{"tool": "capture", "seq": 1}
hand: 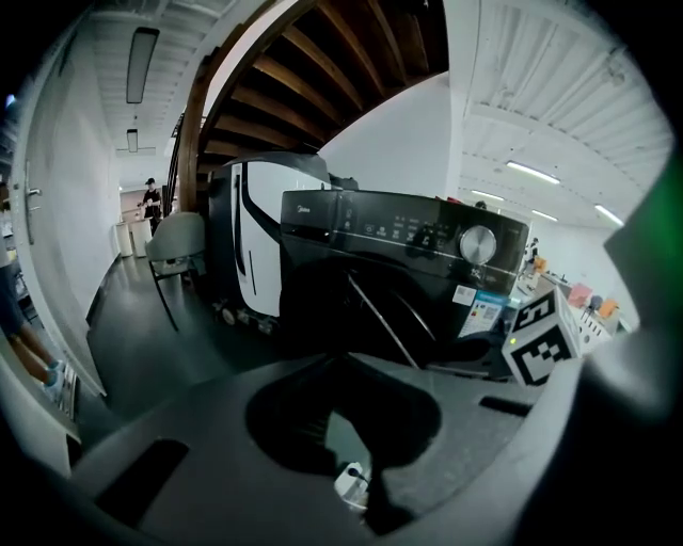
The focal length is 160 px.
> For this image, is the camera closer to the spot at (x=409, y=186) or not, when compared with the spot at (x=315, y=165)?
no
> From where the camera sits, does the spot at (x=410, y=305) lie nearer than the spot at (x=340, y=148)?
yes
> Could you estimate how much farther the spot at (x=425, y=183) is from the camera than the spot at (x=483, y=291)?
Around 44.7 inches, I think.
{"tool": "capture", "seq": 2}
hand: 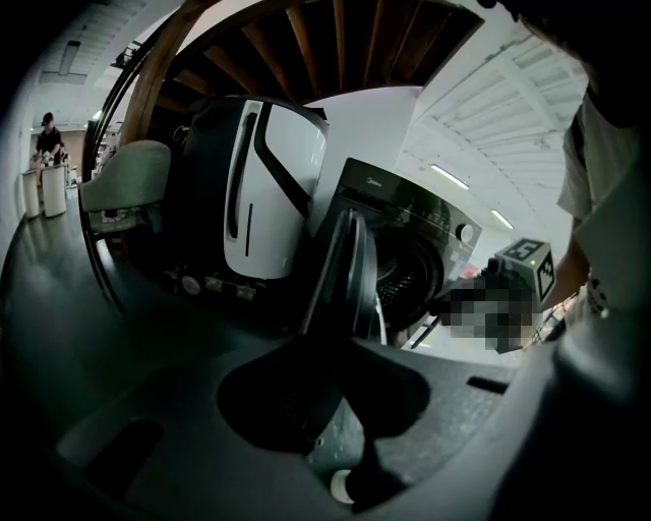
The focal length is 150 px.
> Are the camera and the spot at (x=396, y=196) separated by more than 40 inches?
no
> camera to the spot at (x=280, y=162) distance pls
Looks like 21.2 inches.
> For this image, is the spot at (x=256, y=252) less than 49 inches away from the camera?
yes
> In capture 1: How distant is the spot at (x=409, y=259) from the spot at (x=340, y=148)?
roughly 74.6 inches
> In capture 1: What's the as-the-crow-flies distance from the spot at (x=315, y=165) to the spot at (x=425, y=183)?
About 48.4 inches, straight-line.
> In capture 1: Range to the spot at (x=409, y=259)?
Its depth is about 11.4 inches.
